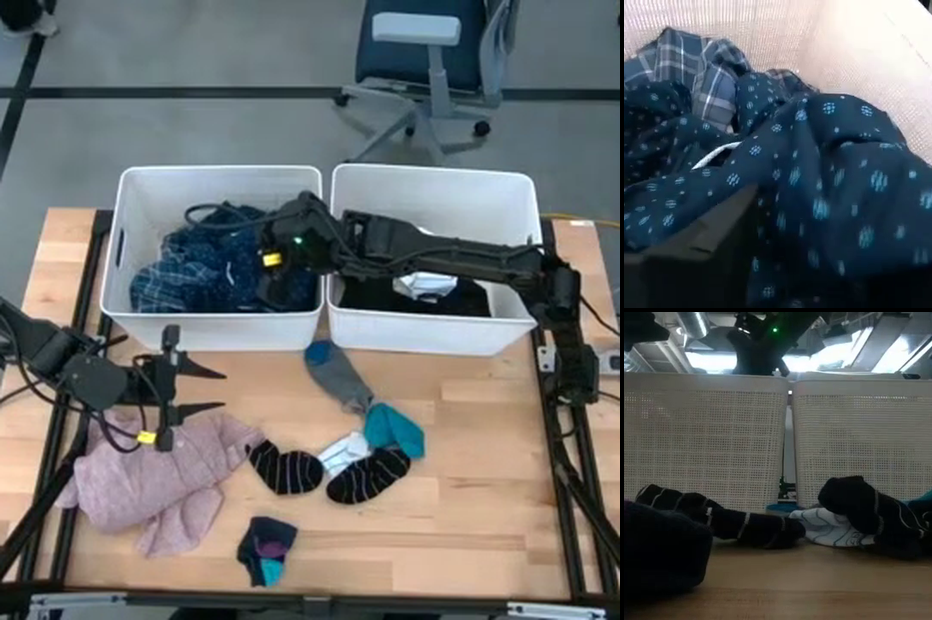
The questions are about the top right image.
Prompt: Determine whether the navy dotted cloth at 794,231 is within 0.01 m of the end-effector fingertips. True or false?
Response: false

